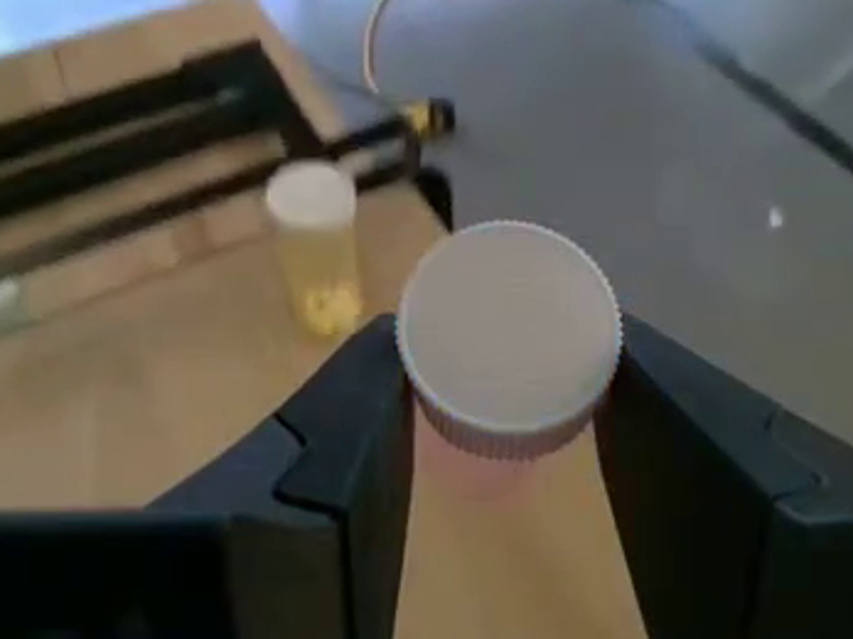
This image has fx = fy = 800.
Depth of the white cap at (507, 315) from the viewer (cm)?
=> 9.3 centimetres
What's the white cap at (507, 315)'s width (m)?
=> 0.026 metres
